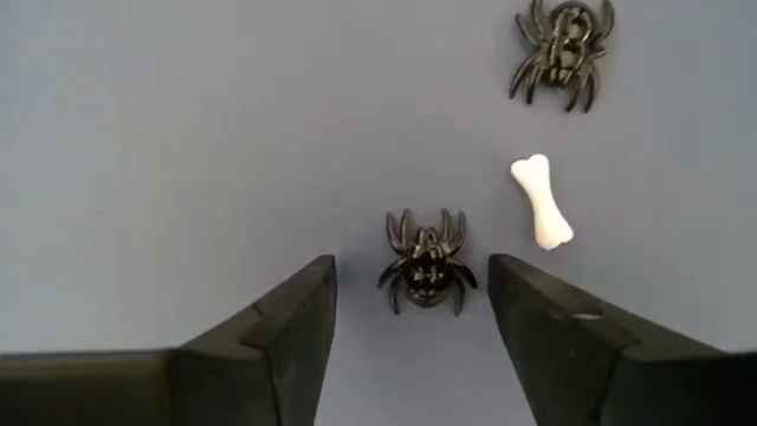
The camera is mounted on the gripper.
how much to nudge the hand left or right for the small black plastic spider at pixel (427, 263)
right: 0.3 cm
